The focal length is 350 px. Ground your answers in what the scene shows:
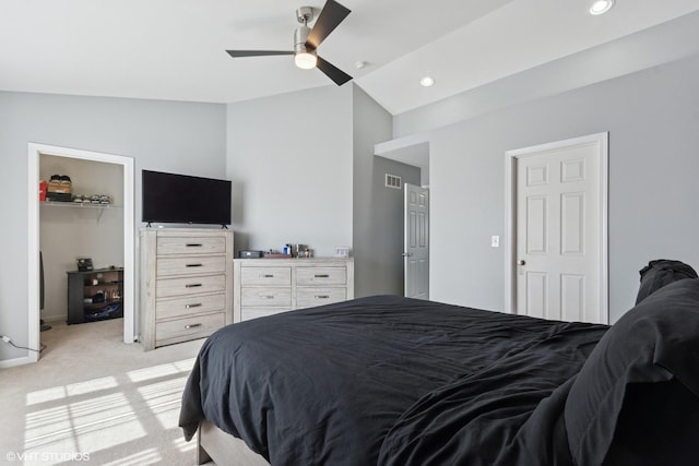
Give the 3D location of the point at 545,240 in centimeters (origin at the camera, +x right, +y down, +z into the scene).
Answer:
(188, 7, 334)

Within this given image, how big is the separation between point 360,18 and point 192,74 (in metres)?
1.84

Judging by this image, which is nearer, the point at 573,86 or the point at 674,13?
the point at 674,13

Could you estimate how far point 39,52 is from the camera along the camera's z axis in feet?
9.05

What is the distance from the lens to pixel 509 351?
138 cm

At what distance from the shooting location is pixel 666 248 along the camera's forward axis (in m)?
2.63

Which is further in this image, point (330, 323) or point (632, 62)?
point (632, 62)

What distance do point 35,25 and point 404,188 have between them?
13.4 feet

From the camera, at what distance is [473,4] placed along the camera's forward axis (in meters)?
3.01

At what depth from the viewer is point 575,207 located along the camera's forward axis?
3.15m

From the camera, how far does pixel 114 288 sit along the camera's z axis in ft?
17.0

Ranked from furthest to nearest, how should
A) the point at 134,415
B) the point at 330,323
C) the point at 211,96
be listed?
the point at 211,96 → the point at 134,415 → the point at 330,323

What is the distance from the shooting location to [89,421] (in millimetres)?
2223

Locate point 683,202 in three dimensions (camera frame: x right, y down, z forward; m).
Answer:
(2.46, -0.23, 2.57)

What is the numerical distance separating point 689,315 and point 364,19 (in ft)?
10.5

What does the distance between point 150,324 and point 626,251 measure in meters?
4.49

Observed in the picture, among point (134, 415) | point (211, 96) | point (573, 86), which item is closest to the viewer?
point (134, 415)

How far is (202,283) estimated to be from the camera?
404 cm

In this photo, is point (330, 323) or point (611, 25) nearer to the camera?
point (330, 323)

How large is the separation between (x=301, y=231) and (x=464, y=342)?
3308 millimetres

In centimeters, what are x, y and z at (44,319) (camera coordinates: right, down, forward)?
(-416, 118, 475)

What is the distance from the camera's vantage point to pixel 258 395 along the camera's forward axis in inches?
49.7

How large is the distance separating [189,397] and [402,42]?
11.6 ft
